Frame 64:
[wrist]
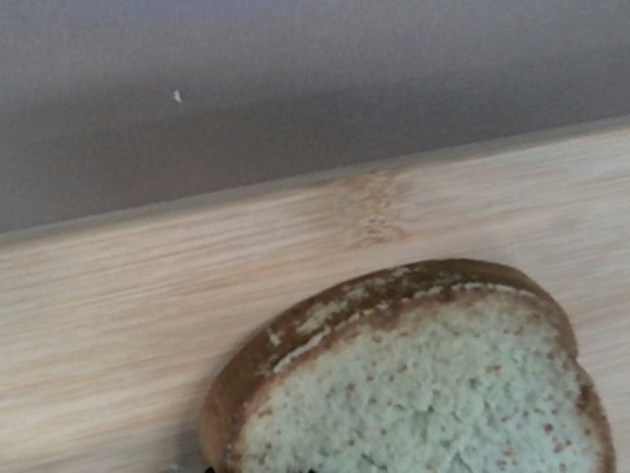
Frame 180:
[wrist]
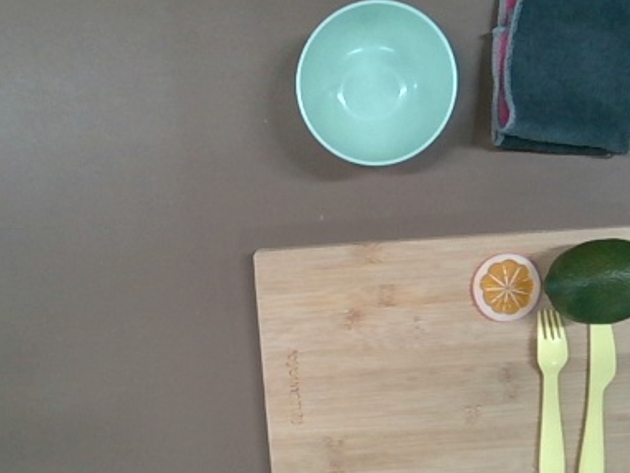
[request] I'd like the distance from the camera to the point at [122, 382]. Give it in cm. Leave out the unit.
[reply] 56.3
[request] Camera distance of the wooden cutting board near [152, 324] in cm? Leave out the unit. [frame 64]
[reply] 14.6
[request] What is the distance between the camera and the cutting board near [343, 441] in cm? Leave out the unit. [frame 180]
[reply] 55.4
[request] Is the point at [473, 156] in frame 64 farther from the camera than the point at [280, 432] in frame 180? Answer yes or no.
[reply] No.
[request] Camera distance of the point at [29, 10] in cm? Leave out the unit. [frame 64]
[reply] 13.7
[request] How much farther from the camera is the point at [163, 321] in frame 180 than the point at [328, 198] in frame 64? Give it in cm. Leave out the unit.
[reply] 40.6
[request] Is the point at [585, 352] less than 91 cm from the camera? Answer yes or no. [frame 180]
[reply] Yes.
